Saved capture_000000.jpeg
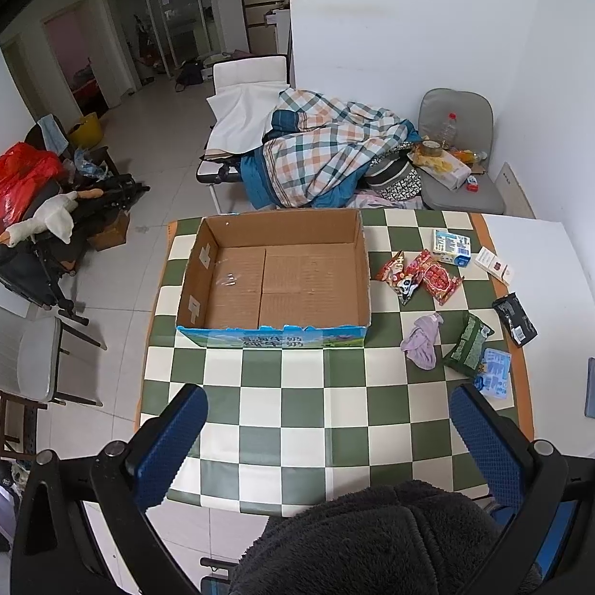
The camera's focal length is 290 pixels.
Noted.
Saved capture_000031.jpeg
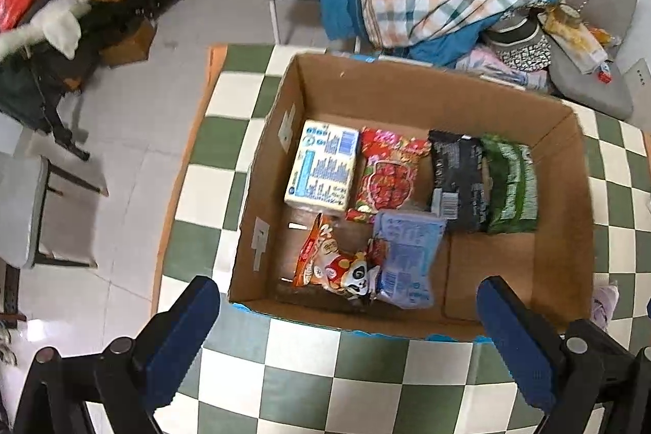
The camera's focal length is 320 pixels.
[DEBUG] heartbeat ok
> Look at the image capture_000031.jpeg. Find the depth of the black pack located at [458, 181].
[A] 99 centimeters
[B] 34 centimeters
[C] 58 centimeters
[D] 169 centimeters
[B] 34 centimeters
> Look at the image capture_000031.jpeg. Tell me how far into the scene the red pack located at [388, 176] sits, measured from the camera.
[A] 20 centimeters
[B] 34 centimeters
[B] 34 centimeters
